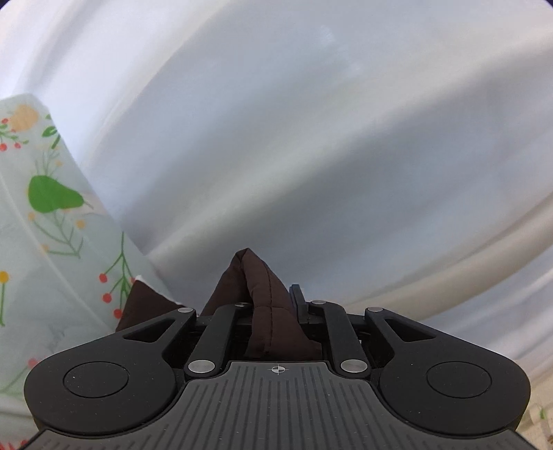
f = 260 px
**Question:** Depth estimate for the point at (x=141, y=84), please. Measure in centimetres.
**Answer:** 21.5 cm

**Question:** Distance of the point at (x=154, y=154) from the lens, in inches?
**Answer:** 10.5 in

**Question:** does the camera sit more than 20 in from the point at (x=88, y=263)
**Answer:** No

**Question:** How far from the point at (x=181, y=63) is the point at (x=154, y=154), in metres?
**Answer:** 0.113 m

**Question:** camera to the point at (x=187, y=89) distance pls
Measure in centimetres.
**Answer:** 21.0 cm

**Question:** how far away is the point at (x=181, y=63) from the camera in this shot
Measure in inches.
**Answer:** 7.6 in

